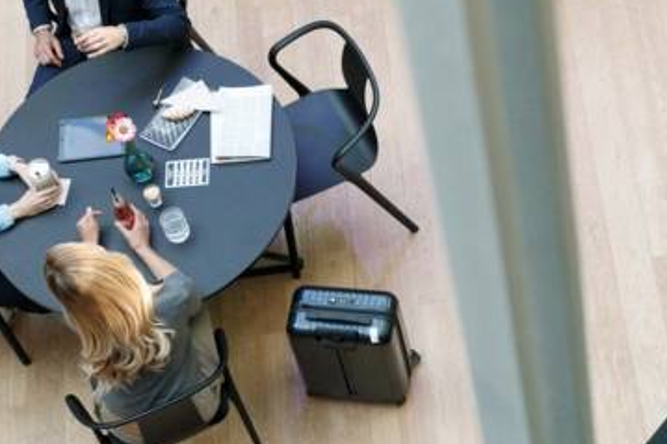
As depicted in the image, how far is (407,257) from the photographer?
18.8ft

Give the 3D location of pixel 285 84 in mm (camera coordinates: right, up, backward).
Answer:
(-187, 531, -6222)

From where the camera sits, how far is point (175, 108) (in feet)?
17.6

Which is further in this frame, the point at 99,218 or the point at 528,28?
the point at 99,218

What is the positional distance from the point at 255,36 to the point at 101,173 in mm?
1194

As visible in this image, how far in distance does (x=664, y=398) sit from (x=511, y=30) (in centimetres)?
463

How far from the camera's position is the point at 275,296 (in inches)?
227

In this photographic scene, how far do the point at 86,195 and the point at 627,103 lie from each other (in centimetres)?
200

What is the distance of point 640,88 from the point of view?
19.4 ft

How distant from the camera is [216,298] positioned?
5.80 metres

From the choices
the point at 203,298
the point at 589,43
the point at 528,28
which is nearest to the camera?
the point at 528,28

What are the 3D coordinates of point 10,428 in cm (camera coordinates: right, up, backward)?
(-111, -70, -565)

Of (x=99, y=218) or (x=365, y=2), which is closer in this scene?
(x=99, y=218)

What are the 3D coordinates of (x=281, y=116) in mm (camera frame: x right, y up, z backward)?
(-173, 353, -5373)

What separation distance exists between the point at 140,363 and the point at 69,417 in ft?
3.59

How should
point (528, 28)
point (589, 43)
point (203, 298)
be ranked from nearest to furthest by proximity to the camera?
point (528, 28), point (203, 298), point (589, 43)

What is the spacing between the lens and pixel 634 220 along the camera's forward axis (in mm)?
5631

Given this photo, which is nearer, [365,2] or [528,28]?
[528,28]

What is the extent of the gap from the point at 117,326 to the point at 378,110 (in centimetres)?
149

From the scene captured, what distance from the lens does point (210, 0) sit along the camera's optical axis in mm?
6376

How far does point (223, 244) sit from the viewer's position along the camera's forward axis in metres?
5.13

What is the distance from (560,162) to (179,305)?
386 cm

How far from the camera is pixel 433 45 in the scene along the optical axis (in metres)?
0.83
